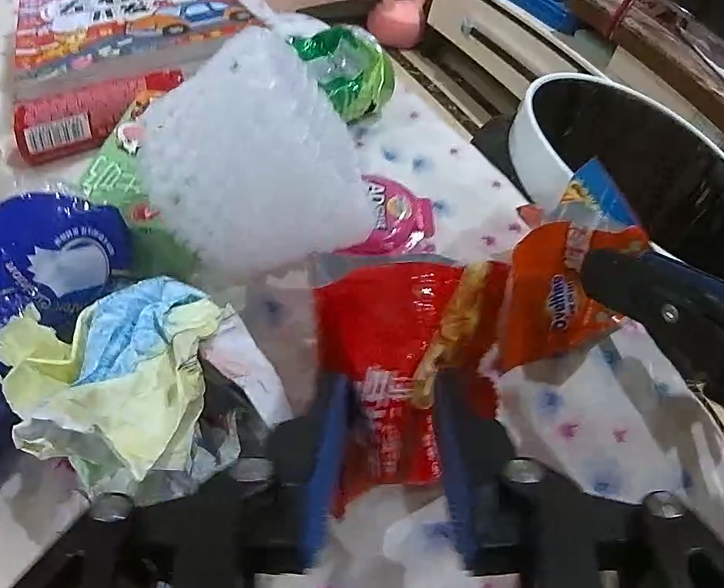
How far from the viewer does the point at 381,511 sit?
138 millimetres

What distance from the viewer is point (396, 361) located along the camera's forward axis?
10.9cm

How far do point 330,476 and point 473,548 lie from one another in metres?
0.03

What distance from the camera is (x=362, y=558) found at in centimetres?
12.9

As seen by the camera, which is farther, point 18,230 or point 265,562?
point 18,230

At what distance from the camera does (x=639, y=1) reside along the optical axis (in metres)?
0.87

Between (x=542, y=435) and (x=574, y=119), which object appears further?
(x=574, y=119)

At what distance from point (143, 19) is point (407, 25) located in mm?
1268

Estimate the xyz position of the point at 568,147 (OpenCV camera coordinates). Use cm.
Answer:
(16.3, -11.5, 33.9)

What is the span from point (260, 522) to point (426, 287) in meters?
0.07

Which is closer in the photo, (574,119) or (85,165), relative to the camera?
(85,165)

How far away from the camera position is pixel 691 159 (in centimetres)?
29.9

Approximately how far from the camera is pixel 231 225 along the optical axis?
132 millimetres

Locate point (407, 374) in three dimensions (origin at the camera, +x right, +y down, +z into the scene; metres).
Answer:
(0.010, 0.019, 0.108)

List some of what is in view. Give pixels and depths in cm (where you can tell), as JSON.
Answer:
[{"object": "picture book", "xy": [123, 18], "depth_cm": 24.0}, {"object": "green wrapper", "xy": [346, 72], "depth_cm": 23.7}, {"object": "pink lid", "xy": [397, 219], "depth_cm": 19.5}, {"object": "red snack bag", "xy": [393, 342], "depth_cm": 10.9}, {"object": "white foam net", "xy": [246, 173]}]

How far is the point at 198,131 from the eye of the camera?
4.82 inches

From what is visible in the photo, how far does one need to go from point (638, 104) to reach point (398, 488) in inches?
13.07

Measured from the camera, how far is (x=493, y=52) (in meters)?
1.09
